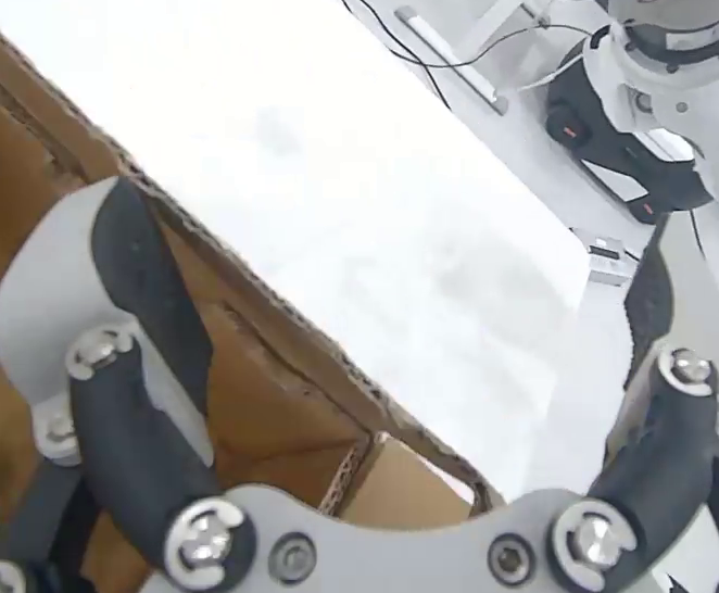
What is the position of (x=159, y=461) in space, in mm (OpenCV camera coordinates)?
(-27, 22, 76)

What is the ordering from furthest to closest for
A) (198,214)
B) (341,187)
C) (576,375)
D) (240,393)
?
(576,375), (341,187), (198,214), (240,393)

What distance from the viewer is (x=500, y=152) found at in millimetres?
1667

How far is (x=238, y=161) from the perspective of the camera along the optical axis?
0.432m

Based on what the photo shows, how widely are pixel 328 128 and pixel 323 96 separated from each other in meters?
0.039

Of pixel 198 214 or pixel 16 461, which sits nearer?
pixel 16 461

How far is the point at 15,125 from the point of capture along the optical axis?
20.6cm

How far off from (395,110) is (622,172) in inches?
56.32

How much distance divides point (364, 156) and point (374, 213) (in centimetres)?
6.2

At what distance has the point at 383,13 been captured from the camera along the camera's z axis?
5.228 ft

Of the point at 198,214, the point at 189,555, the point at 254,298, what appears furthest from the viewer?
the point at 198,214

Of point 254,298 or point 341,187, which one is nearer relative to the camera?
point 254,298

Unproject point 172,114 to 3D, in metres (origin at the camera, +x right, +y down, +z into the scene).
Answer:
(-0.154, -0.147, 0.413)

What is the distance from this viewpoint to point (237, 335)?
0.226m

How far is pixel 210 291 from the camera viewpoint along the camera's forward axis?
22.4cm

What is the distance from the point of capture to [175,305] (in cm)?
11.2

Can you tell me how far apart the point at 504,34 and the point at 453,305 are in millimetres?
1742

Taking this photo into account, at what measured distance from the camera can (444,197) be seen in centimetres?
53.8

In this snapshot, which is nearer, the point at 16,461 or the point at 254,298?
the point at 254,298

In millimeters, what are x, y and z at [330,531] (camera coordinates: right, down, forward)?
(-3, 28, 68)

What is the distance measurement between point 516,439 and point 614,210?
1.610m

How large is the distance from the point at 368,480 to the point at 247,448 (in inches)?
4.91

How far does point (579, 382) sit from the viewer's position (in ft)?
4.913
